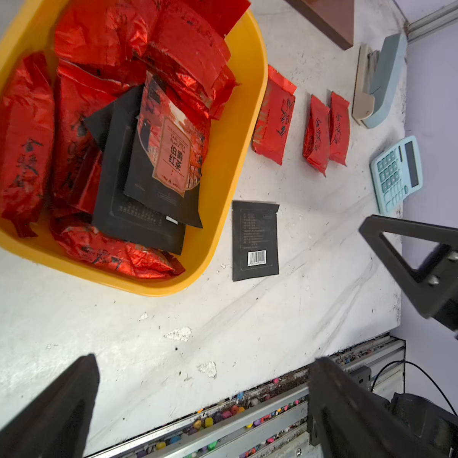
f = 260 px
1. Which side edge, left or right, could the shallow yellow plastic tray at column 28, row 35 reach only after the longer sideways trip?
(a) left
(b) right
b
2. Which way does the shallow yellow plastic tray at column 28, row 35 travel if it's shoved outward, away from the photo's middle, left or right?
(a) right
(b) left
b
